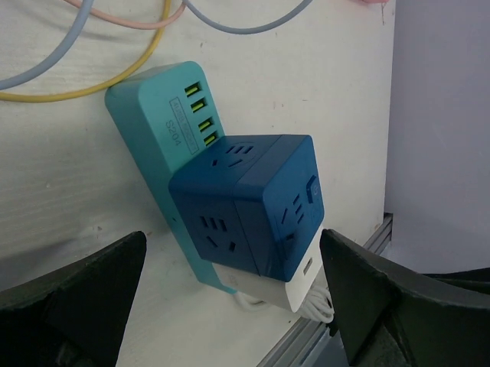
> Using pixel coordinates with the origin at the top-left corner, does the dark blue plug cube @ x=247, y=195 have a larger x value than the teal power strip?
yes
> If the photo were rotated 360 degrees, which side would the teal power strip end up on, right or left?
left
